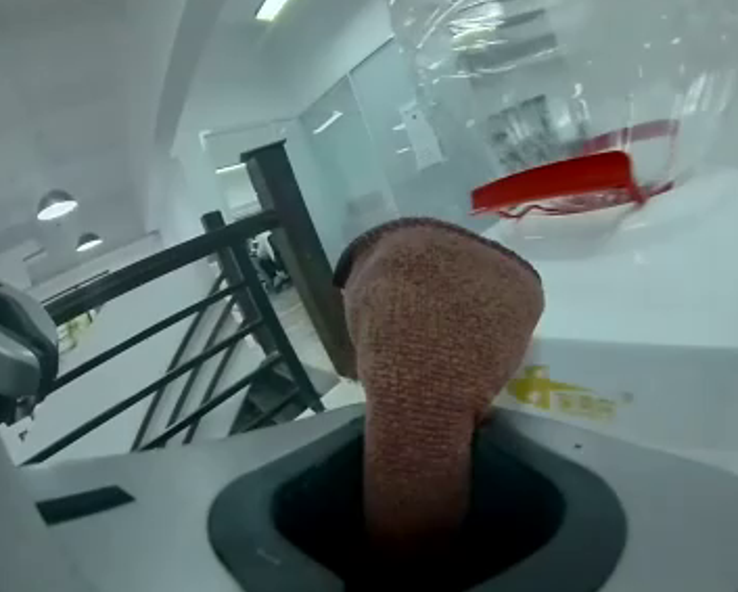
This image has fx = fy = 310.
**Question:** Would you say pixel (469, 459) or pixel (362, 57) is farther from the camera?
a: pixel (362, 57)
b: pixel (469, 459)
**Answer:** a

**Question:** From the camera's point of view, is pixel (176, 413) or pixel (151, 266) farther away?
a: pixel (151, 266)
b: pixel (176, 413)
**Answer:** b

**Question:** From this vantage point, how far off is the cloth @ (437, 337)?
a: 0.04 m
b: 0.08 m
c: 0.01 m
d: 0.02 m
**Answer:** b

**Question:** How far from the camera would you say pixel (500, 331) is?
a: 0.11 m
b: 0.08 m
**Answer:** b

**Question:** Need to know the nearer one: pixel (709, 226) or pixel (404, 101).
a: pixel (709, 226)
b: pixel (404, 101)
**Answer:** a

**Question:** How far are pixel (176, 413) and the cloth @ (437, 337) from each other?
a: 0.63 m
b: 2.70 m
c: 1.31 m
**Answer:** b

